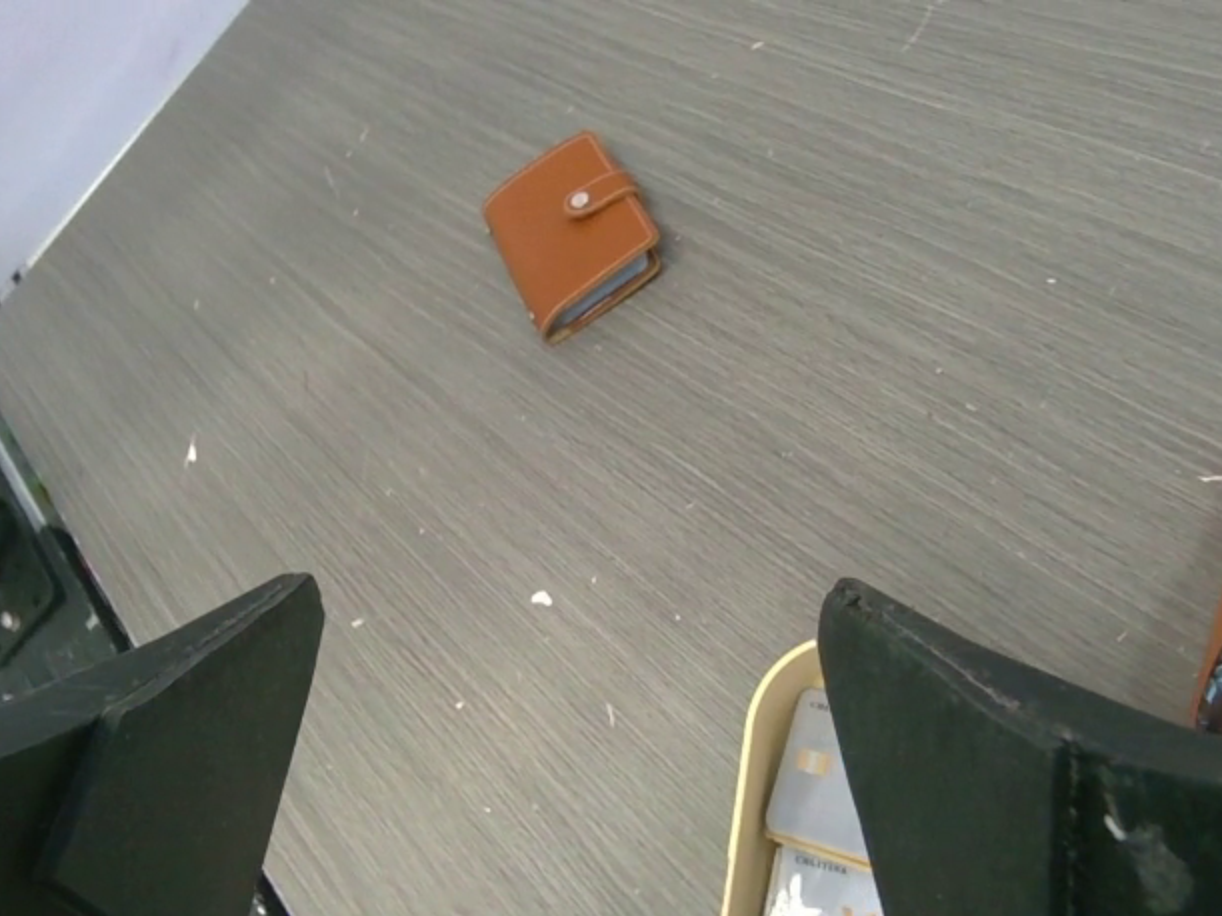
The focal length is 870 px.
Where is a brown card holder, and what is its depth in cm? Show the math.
Pixel: (569, 221)
Endpoints: (511, 275), (636, 192)
Apparent size = √((636 - 511)² + (275 - 192)²) = 150 px
Actual size ≈ 7.8 cm
Depth = focal length × actual size / apparent size = 870 × 7.8 / 150 = 45.2 cm
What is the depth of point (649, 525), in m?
0.396
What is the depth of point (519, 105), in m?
0.533
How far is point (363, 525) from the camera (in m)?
0.468
